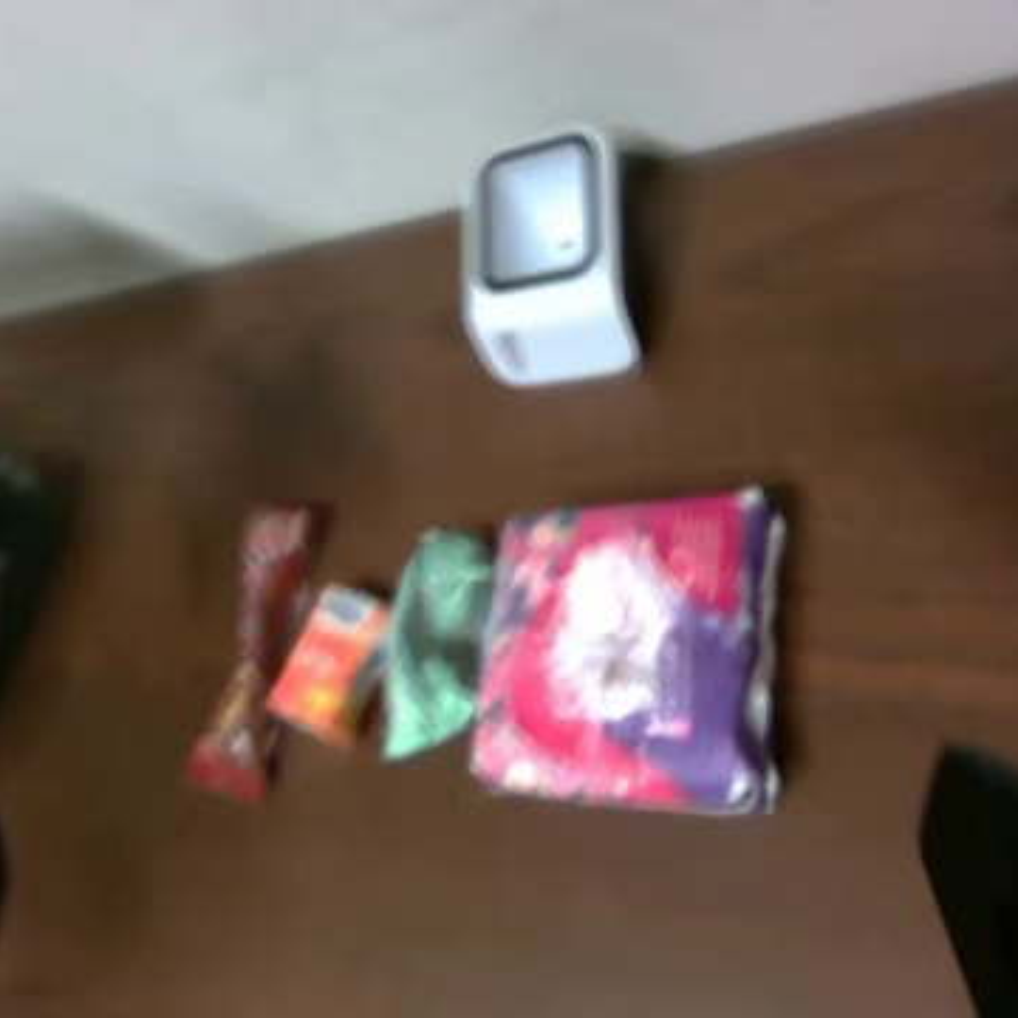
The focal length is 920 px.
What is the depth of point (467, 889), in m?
0.431
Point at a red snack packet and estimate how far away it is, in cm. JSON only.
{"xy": [230, 762], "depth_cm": 51.0}
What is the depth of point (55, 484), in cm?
73.5
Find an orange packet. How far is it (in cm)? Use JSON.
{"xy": [318, 694], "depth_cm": 47.9}
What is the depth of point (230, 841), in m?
0.507
